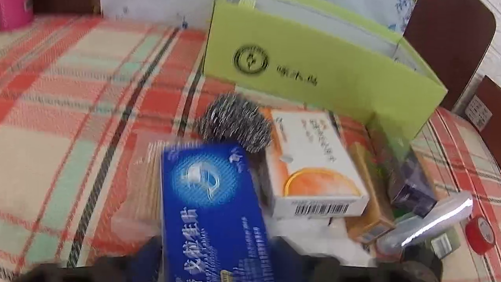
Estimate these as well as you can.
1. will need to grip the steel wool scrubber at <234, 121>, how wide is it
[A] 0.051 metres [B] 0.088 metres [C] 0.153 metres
A
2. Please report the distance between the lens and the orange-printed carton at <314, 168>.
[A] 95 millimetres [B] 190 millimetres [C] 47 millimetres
B
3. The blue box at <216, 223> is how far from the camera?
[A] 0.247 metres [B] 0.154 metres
B
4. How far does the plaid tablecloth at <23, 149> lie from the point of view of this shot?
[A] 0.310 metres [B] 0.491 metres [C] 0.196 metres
C
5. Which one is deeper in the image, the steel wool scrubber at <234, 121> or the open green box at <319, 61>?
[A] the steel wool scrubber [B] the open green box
B
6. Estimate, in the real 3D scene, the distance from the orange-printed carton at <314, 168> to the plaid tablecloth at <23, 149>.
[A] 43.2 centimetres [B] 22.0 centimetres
B
